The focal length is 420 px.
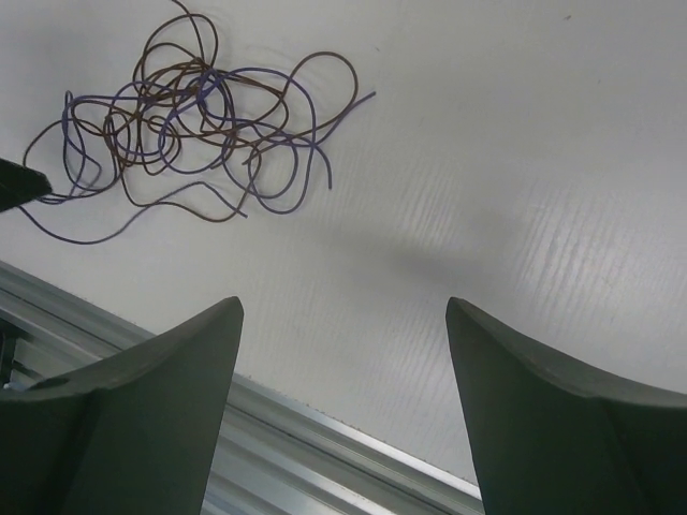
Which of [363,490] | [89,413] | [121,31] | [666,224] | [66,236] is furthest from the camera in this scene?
[66,236]

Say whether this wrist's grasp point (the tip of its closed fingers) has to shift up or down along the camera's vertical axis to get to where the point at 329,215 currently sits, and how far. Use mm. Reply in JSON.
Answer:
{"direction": "up", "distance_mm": 45}

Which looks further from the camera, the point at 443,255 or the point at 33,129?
the point at 33,129

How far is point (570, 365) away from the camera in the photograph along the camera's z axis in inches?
3.36

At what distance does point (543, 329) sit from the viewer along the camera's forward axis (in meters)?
0.228

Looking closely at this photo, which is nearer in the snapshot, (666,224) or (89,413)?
(89,413)

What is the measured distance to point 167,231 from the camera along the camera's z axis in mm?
293

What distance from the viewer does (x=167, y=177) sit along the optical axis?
0.952ft

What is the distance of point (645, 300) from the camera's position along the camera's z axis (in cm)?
21.3

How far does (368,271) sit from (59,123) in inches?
10.46

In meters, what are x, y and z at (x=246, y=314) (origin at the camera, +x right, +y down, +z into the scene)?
(-0.068, 0.038, 0.280)

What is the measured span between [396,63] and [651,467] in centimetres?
23.5

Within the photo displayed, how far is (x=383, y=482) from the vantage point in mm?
265

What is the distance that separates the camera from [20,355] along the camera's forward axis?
1.125 ft

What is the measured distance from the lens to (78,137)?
12.18 inches

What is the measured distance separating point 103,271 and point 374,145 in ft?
0.741

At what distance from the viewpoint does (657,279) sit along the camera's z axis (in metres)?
0.210

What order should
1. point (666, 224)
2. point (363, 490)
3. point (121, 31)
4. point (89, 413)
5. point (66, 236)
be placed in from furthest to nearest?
1. point (66, 236)
2. point (121, 31)
3. point (363, 490)
4. point (666, 224)
5. point (89, 413)

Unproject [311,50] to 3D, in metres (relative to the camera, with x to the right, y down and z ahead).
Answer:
(-0.022, -0.128, 0.255)

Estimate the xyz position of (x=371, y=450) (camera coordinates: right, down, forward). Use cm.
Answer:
(1.6, 12.3, 26.3)

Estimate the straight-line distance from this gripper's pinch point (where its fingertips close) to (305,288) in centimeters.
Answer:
12.0

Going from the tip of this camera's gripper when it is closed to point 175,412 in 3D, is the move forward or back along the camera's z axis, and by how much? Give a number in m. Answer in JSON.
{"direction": "back", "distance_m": 0.057}

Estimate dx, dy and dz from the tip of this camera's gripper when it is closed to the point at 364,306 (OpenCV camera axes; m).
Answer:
(0.012, 0.012, 0.107)

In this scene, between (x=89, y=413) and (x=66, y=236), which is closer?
(x=89, y=413)

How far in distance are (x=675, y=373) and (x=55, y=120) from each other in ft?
1.443

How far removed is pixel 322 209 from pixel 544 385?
0.652 ft

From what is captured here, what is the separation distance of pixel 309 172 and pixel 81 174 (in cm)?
18.7
